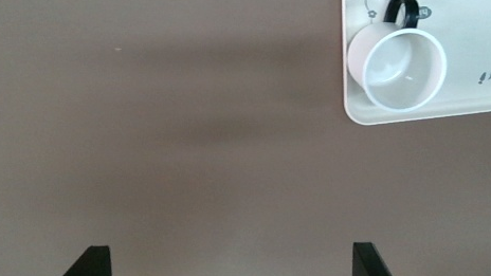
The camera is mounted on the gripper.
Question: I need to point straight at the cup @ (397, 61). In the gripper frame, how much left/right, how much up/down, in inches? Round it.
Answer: Move the gripper 7 inches right and 3 inches up.

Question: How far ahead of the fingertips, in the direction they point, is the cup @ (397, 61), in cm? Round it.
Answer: I'd say 36 centimeters.

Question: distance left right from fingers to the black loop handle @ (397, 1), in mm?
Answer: Close to 168 millimeters right.

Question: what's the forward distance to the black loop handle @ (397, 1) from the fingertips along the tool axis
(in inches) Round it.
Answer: 13 inches more.

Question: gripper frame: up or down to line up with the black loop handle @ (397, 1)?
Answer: You'd move up.

